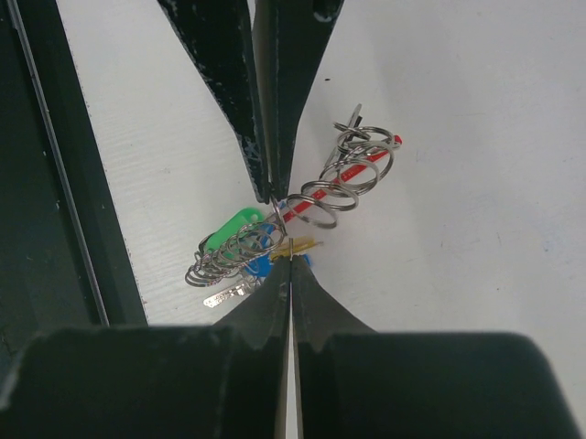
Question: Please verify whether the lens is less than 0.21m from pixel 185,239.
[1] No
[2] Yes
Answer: 1

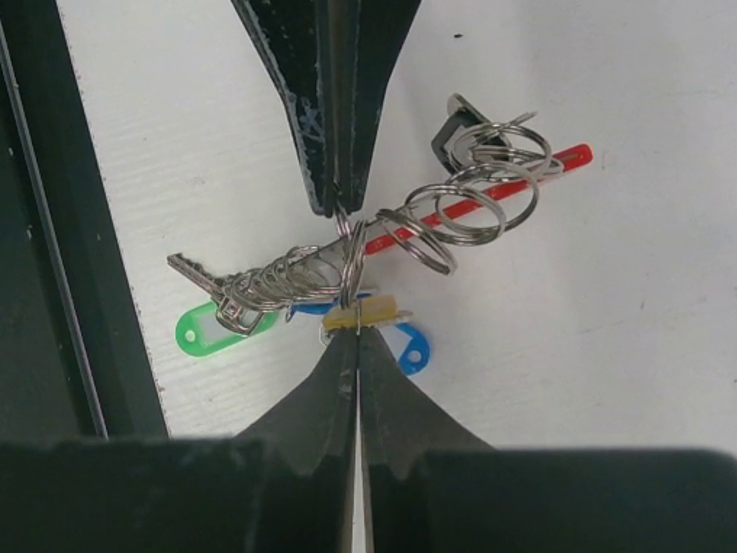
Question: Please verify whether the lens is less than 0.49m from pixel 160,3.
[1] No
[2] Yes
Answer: 2

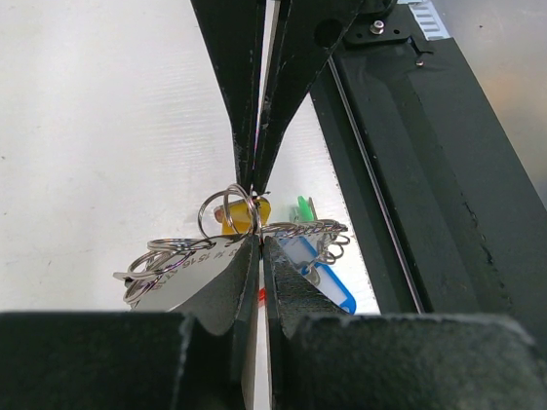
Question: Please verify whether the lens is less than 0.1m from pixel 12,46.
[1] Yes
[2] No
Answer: 2

